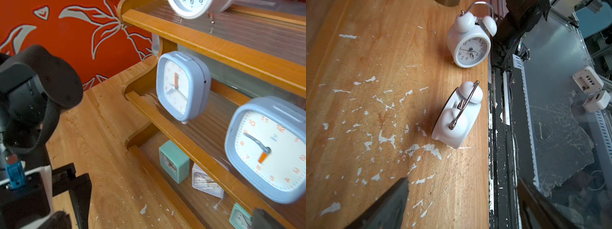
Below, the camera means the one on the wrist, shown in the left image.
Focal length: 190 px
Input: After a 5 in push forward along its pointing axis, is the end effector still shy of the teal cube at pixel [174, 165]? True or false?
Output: true
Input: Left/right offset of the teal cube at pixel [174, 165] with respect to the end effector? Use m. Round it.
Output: 0.03 right
